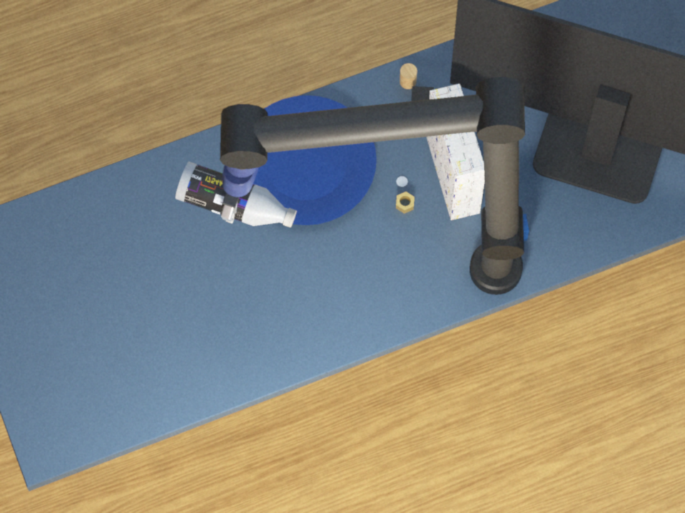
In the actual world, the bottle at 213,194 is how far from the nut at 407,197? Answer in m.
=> 0.52 m
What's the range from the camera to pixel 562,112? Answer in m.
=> 3.95 m
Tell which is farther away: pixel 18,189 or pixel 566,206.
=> Pixel 18,189
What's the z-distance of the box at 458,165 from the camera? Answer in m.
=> 3.82 m
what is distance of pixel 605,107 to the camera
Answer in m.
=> 3.81 m
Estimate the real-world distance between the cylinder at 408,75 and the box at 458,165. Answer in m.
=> 0.31 m
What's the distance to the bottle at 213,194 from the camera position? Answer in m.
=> 3.61 m
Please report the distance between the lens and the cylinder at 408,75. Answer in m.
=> 4.06 m
